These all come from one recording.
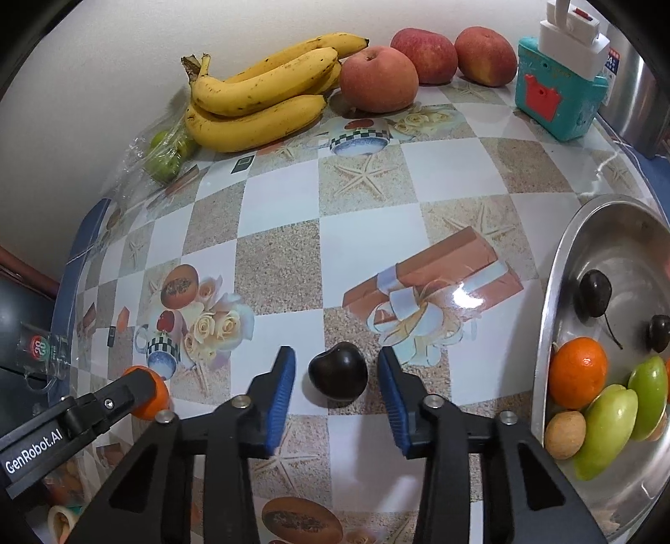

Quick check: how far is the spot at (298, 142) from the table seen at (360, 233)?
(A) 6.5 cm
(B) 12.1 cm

B

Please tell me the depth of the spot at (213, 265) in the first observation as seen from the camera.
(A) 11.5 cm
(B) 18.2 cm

B

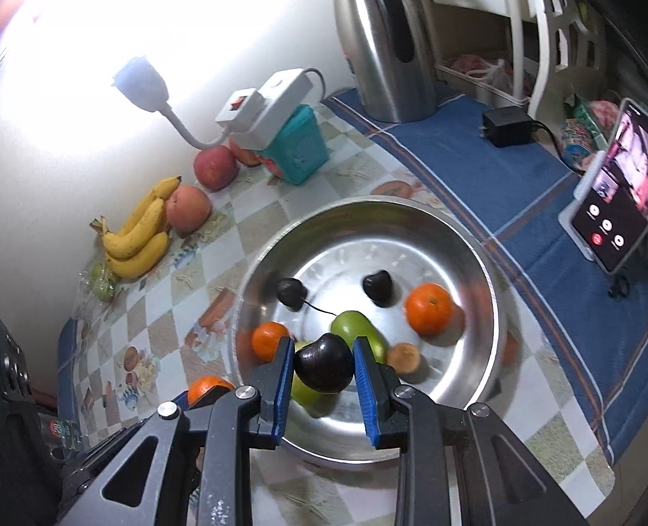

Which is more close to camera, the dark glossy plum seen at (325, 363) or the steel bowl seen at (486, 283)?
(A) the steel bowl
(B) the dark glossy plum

B

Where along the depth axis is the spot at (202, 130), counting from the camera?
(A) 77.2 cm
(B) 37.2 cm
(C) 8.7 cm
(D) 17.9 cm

B

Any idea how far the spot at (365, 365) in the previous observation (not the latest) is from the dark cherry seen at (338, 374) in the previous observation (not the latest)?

1.3 cm

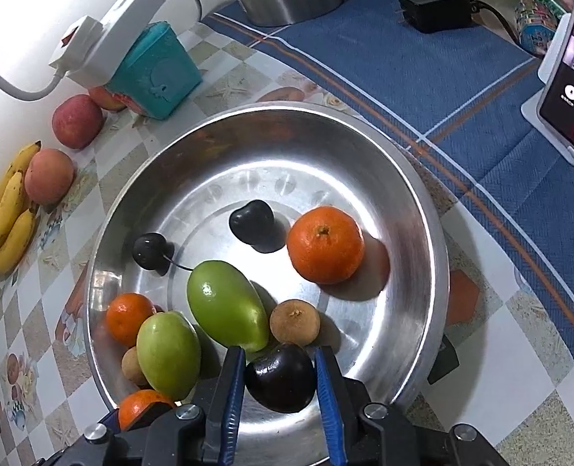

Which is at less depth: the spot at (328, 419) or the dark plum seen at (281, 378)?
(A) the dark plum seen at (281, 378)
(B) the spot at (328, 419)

B

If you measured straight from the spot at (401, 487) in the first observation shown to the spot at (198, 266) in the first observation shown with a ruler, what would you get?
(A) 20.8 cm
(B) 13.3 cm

A

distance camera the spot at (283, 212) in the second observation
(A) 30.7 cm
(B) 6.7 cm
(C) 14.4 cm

A

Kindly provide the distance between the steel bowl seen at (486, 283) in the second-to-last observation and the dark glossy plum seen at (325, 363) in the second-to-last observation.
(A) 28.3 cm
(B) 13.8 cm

B

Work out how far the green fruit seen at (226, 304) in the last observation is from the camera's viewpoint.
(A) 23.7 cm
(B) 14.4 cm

B

